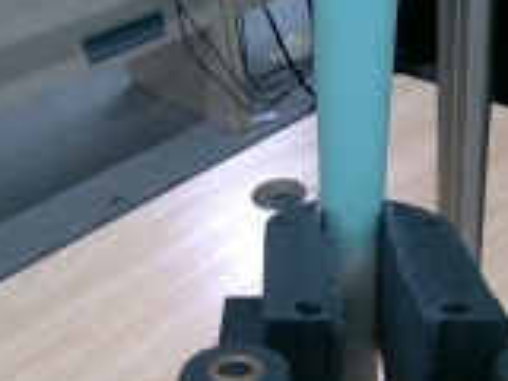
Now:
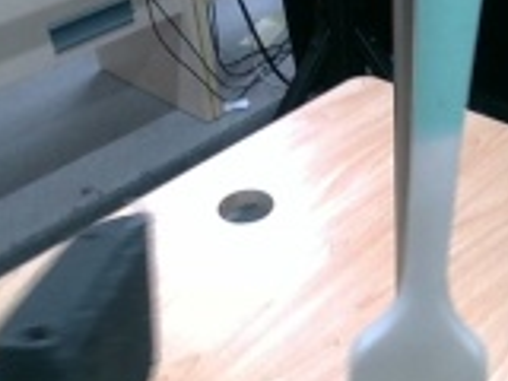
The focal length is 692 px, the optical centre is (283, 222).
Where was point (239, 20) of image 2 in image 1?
[268, 35]
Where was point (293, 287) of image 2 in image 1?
hidden
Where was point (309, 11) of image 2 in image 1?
hidden
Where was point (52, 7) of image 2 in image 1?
[85, 20]
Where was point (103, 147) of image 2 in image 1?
[133, 158]
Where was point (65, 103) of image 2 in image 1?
[96, 115]
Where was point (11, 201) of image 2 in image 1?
[42, 209]
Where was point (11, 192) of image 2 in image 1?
[43, 200]
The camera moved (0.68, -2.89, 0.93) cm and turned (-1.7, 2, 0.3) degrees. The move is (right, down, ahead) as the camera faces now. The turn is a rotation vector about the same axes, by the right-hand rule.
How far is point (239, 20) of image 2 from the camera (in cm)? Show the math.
In image 1: (268, 35)
Lens distortion: small
Without the rotation = (268, 35) rotated by (1.7, -2, -0.3) degrees = (243, 13)
Shift in y = 13 - 20 = -7 px, too small to triangulate
Depth by eye ≈ 209.4 cm
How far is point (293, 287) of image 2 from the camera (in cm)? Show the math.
In image 1: hidden, so can't triangulate
Depth by eye ≈ 52.0 cm
